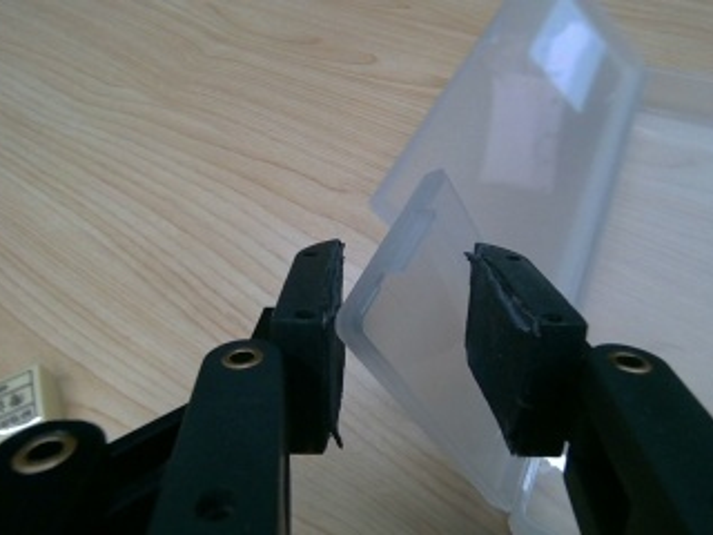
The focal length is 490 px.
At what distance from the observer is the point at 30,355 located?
17.5 cm

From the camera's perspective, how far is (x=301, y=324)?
7.5cm

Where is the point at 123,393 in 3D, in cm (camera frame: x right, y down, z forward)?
(-7.8, 4.2, 16.4)

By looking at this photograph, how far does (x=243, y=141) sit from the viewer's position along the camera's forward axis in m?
0.237

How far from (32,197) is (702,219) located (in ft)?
0.954

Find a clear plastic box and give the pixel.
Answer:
(607, 224)

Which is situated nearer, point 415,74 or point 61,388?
point 61,388

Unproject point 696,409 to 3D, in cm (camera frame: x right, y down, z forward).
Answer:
(4.3, 1.8, 6.0)

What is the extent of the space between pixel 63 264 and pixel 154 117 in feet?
0.314

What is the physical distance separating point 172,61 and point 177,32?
35 mm

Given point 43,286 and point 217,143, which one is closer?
point 43,286

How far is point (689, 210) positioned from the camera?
19.3cm

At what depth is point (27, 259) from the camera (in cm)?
20.2

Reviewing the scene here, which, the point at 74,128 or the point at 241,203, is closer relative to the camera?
the point at 241,203

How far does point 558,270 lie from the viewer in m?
0.179

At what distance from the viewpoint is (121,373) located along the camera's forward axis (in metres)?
0.168

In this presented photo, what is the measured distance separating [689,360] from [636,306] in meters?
0.024

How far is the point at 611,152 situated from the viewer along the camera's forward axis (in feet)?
0.705
